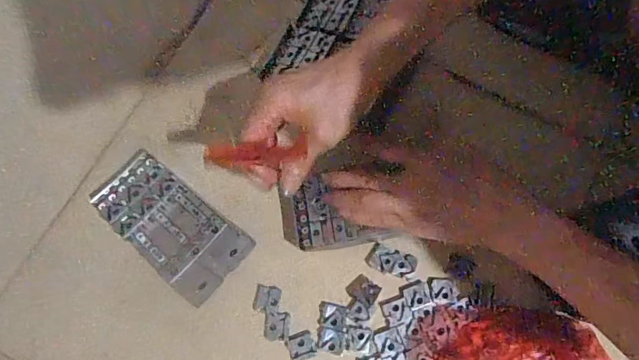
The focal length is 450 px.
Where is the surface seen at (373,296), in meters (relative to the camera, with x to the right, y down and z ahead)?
(0.056, 0.120, 0.467)

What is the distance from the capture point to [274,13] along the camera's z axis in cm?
56.0

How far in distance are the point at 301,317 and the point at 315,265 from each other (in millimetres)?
55

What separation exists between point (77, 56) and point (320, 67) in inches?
13.58

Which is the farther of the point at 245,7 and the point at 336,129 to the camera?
the point at 245,7

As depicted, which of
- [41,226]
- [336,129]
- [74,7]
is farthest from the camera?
[74,7]

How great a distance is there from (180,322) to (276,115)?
0.790 ft

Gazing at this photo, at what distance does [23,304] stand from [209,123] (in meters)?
0.266

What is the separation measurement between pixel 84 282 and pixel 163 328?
0.096 meters

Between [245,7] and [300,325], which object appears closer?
[300,325]

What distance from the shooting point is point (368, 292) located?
1.538ft

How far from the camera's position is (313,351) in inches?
17.73

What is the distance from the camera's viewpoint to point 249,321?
0.457 metres

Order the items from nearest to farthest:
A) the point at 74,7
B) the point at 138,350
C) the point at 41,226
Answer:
the point at 138,350
the point at 41,226
the point at 74,7

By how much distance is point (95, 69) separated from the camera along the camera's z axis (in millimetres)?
535

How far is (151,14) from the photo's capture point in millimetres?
566

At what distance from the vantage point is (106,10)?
21.88 inches

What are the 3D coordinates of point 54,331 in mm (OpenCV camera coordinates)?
(-263, 150, 452)

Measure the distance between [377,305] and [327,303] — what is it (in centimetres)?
5.1

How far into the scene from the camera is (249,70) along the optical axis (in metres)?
0.541

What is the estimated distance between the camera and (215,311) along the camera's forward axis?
0.458 m

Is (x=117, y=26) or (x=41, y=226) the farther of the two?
(x=117, y=26)

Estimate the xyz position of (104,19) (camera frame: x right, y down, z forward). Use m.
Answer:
(-0.262, -0.196, 0.556)
